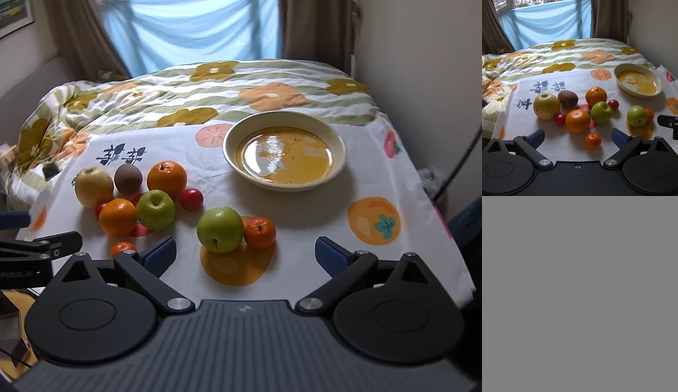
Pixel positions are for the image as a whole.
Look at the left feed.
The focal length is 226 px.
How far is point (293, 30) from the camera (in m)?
1.176
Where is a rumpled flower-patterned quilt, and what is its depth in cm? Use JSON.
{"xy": [181, 90], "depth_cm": 104.7}
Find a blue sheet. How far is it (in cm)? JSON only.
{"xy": [192, 30], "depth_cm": 131.0}
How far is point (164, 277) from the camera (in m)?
0.245
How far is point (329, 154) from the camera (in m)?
0.357
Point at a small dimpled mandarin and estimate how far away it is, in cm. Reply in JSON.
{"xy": [260, 232], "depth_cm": 25.1}
